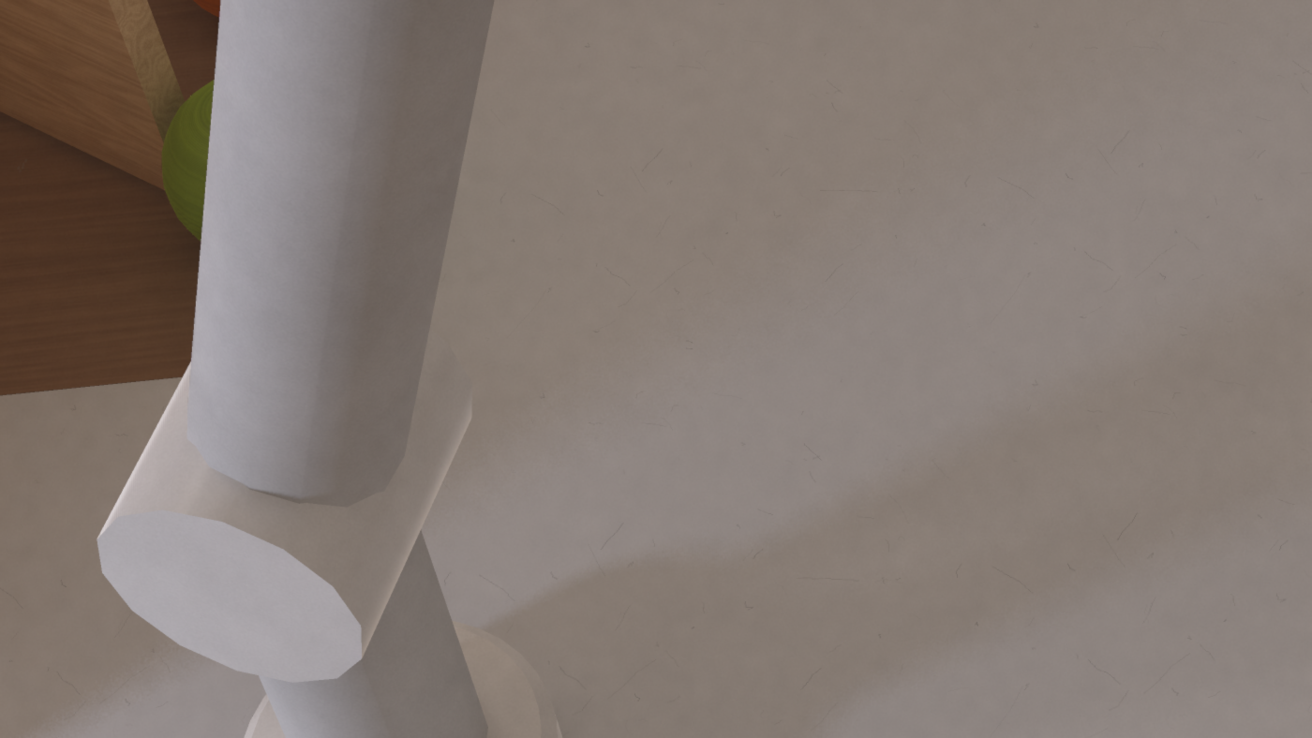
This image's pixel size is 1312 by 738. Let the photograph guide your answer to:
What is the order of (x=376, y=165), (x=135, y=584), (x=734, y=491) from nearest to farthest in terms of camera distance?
(x=376, y=165)
(x=135, y=584)
(x=734, y=491)

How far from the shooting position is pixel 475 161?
1.058 meters

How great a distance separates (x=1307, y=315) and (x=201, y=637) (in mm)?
379

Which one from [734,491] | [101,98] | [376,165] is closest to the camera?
[376,165]

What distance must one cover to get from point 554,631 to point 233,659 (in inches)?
6.73

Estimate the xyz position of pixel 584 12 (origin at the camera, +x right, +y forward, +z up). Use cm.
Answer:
(-2.5, 109.6, 12.6)

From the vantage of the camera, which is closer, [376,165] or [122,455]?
[376,165]

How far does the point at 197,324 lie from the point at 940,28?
16.90 inches

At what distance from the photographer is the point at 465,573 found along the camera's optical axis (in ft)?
3.113

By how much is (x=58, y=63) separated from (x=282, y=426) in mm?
376

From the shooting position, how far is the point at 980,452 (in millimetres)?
950

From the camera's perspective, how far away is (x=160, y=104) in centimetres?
103.0

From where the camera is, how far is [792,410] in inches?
38.21

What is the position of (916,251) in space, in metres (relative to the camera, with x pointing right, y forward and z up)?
(0.084, 1.004, 0.038)

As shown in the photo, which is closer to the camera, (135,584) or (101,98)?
(135,584)

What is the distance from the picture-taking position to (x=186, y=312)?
1.032 meters

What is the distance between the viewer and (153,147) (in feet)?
3.432

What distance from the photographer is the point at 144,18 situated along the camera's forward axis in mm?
1006

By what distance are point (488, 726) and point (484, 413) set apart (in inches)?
5.73

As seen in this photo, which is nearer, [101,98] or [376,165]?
[376,165]

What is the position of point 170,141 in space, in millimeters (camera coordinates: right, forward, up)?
(-159, 1015, 74)

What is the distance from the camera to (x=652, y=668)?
3.009 feet

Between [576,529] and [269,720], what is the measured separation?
0.122 m
